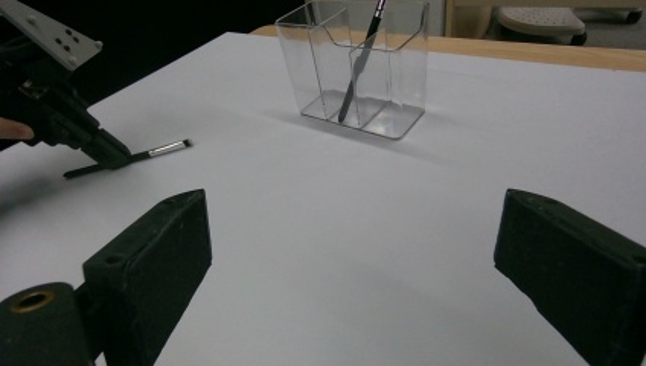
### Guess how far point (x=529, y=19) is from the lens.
155.2 cm.

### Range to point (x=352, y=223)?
24.7 cm.

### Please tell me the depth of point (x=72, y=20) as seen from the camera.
104.6 cm.

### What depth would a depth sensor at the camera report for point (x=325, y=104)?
33.2 cm.

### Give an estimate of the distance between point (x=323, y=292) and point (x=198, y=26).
146.4 cm.

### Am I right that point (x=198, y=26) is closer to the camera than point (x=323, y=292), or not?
No.

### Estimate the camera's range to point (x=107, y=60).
115.2 cm.

